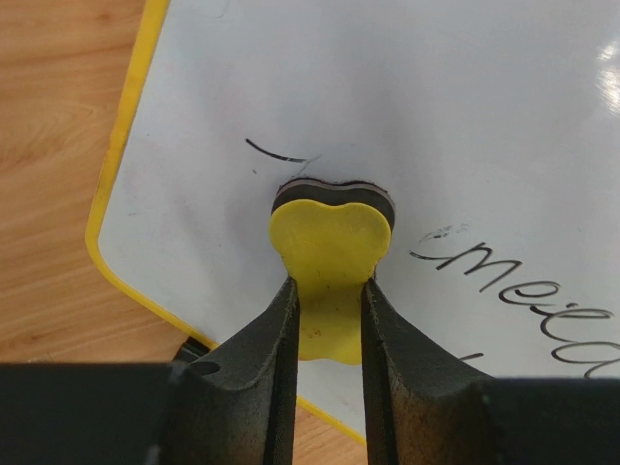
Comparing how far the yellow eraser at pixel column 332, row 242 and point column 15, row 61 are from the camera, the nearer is the yellow eraser at pixel column 332, row 242.
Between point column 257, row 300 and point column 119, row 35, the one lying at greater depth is point column 119, row 35.
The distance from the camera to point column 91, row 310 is 222 millimetres.
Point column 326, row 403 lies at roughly 205 millimetres from the camera.
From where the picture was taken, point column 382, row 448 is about 89 millimetres away.
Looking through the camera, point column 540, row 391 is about 32 millimetres away.
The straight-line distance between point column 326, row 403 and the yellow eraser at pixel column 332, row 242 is 110 millimetres.
